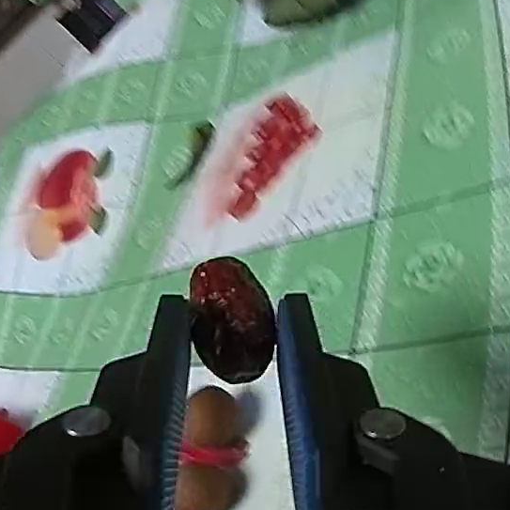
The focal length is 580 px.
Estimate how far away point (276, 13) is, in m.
0.414
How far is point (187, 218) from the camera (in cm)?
33.1
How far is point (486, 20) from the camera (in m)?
0.255
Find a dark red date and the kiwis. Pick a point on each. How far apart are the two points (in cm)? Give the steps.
Dark red date: at (230, 320), depth ≈ 12.5 cm
Kiwis: at (214, 452), depth ≈ 19.2 cm
Difference in the image plane ≈ 6.9 cm
Depth difference = 19.2 - 12.5 = 6.7 cm
Total distance = sqrt(difference in the image plane^2 + depth difference^2) = sqrt(6.9^2 + 6.7^2) = 9.6 cm
